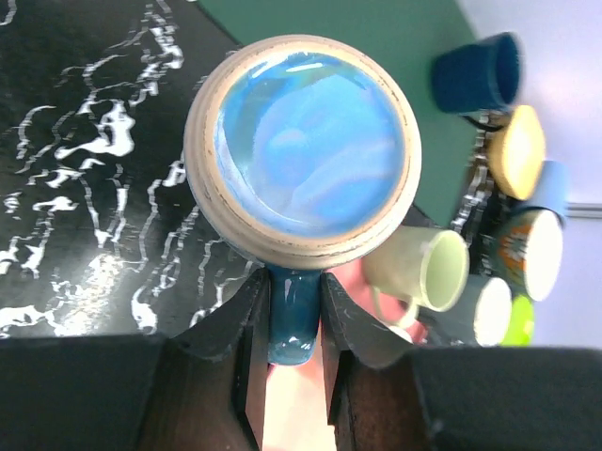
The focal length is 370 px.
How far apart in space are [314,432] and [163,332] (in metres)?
0.23

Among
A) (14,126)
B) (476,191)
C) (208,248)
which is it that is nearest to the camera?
(14,126)

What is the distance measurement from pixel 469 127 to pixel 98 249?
541mm

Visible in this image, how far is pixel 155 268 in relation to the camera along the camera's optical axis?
0.957ft

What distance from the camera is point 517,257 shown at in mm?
579

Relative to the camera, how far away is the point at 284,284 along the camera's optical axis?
12.7 centimetres

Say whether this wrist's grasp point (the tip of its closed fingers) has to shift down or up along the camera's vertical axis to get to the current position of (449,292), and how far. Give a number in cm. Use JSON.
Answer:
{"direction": "down", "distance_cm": 5.3}

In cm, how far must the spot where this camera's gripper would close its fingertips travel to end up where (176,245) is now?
18.2

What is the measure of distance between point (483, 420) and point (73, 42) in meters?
0.31

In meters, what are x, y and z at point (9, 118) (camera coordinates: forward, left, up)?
(0.227, 0.183, 0.069)

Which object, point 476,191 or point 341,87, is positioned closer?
point 341,87

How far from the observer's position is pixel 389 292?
1.359 ft

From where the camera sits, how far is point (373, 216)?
0.12 meters

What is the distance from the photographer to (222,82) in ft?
0.36

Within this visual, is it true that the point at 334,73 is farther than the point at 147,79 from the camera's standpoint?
No

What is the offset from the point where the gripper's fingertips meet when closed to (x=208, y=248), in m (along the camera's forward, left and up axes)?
(0.169, 0.079, 0.002)

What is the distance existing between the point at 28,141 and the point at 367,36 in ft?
1.14

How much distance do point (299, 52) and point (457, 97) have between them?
0.43 meters

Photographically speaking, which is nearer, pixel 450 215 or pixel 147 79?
pixel 147 79

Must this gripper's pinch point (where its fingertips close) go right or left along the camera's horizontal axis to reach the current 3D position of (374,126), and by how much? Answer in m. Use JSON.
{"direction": "right", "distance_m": 0.026}

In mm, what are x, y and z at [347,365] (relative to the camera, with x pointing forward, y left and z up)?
(64, -8, -24)

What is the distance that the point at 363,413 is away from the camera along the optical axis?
6.0cm

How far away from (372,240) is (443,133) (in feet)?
1.53

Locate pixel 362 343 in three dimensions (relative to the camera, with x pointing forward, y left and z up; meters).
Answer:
(0.074, -0.012, -0.023)

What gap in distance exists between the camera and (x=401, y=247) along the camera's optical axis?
39.6 cm

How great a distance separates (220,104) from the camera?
0.11m

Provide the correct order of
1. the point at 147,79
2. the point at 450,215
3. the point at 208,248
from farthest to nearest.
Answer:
the point at 450,215, the point at 208,248, the point at 147,79
